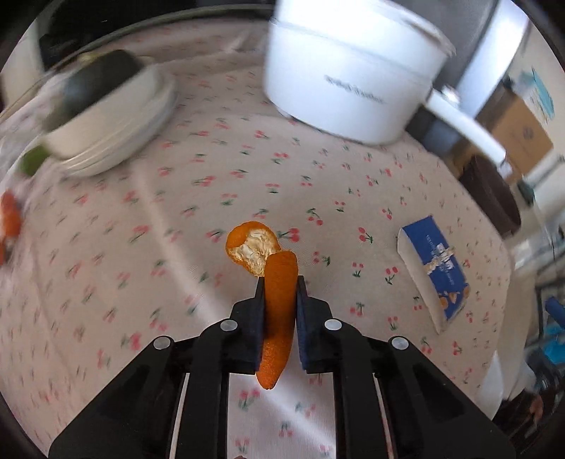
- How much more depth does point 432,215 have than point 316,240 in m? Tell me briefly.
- By about 0.043 metres.
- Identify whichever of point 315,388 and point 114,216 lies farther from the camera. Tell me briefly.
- My answer is point 114,216.
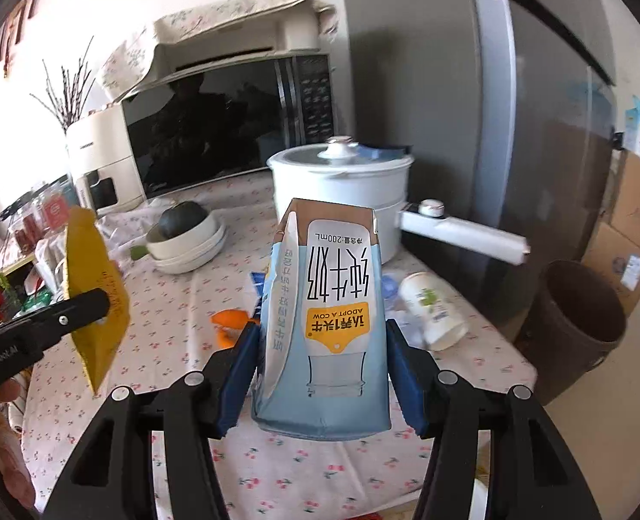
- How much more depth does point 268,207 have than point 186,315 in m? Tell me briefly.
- By about 0.246 metres.
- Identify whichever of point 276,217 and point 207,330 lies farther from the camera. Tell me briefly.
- My answer is point 276,217.
